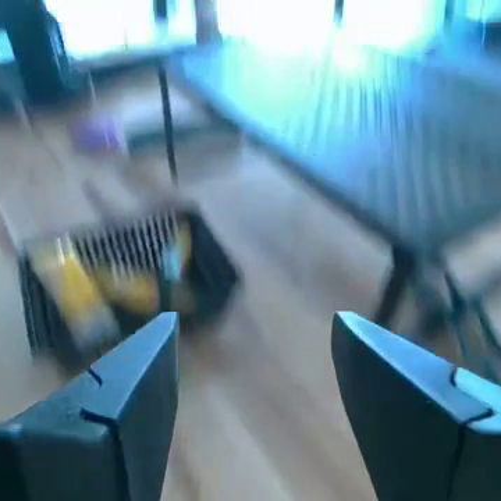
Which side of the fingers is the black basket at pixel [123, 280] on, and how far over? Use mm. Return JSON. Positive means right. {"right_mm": -92}
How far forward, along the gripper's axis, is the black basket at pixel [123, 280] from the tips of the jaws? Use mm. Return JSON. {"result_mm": 243}
